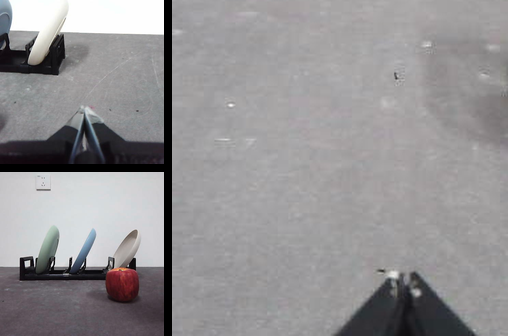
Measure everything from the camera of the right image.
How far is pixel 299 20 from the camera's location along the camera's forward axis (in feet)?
2.036

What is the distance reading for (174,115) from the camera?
446 mm

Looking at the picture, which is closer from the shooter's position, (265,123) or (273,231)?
(273,231)

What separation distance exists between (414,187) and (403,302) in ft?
0.859

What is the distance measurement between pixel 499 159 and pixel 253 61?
0.239m

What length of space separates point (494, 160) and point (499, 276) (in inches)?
4.54

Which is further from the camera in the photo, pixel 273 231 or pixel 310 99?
pixel 310 99

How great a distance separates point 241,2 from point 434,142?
340mm

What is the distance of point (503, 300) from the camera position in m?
0.290

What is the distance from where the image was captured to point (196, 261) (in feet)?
1.034

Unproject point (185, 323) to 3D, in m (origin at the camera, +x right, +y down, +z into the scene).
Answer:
(-0.069, 0.070, 0.280)

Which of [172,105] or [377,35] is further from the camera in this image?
[377,35]

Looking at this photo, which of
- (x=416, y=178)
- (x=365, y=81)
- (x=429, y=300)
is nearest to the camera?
(x=429, y=300)

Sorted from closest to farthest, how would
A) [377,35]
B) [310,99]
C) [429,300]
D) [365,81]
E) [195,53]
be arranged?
[429,300]
[310,99]
[365,81]
[195,53]
[377,35]

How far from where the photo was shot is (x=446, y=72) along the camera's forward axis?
0.521m

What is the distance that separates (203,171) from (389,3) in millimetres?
374

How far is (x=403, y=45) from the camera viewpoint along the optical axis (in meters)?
0.572

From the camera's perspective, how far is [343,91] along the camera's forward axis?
48.3cm

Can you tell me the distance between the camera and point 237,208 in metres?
0.354

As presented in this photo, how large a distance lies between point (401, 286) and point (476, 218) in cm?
22.8

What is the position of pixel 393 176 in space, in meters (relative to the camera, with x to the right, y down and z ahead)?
(0.034, 0.005, 0.381)

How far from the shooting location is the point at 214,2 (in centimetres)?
65.8

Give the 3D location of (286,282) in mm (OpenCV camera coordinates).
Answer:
(-26, 57, 302)
